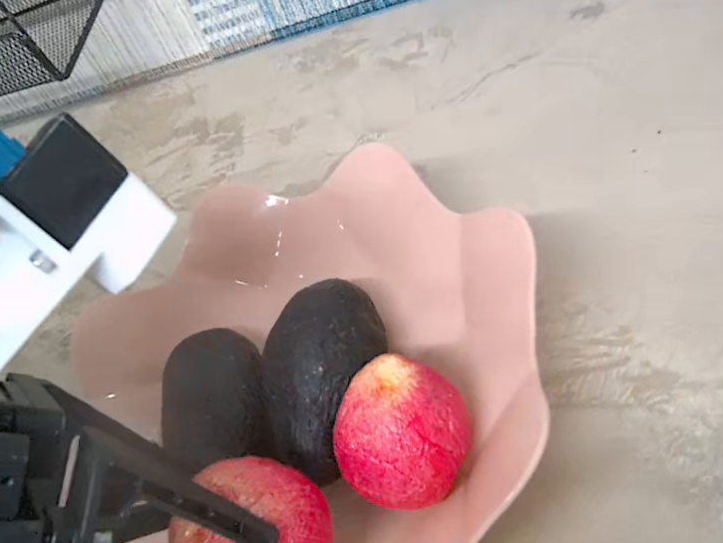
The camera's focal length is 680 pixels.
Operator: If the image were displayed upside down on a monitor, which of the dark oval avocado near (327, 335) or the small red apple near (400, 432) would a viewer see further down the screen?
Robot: the dark oval avocado
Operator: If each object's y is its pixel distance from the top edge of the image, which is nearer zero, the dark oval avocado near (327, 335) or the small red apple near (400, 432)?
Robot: the dark oval avocado
